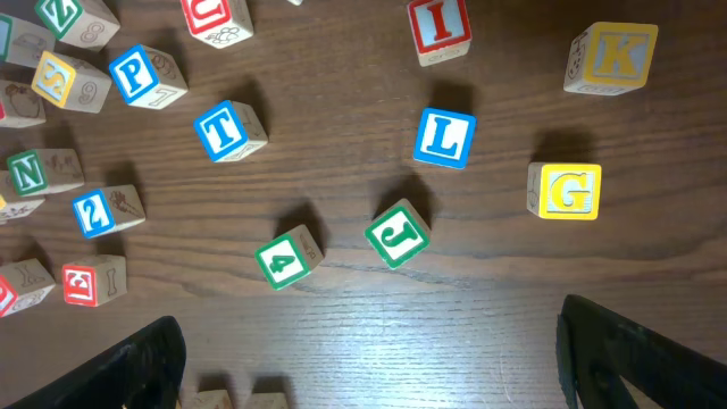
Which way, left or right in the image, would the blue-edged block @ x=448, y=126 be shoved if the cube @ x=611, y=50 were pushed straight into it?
Left.

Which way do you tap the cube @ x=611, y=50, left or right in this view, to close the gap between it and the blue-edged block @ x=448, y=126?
Left.

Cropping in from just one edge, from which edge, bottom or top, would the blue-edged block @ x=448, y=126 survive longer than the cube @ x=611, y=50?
Top.

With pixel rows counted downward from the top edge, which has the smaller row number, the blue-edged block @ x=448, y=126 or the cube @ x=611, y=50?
The cube.

